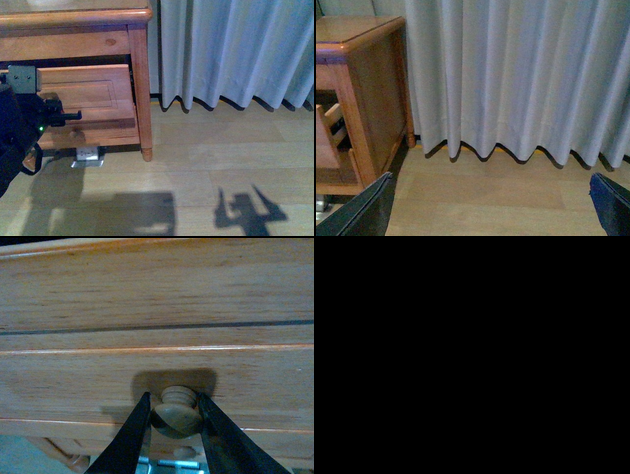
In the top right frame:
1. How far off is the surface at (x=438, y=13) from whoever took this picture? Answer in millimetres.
About 754 mm.
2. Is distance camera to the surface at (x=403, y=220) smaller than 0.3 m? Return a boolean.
False
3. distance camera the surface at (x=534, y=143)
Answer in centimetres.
Around 89.9 cm.
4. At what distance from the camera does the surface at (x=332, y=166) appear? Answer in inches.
That's 21.2 in.
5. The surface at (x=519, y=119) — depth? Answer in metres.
It's 0.866 m away.
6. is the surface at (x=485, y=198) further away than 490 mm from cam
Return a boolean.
True
